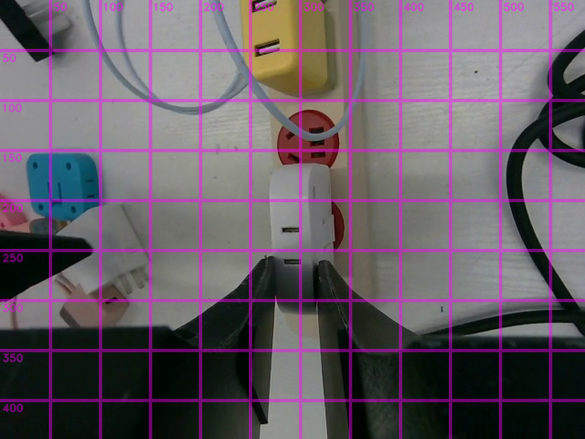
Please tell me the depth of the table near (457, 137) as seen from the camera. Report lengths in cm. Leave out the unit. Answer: 20.3
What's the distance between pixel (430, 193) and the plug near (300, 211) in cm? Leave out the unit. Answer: 10.9
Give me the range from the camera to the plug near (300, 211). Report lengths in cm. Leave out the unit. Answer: 13.8
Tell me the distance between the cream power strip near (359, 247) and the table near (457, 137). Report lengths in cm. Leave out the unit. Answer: 8.4
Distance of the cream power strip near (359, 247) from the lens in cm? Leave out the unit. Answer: 19.8
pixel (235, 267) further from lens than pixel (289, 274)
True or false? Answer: true
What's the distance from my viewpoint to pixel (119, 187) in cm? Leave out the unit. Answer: 29.5
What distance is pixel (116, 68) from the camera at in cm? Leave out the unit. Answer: 27.4
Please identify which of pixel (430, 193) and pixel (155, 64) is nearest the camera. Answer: pixel (430, 193)
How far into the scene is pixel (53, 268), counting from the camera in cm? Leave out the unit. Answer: 22.3
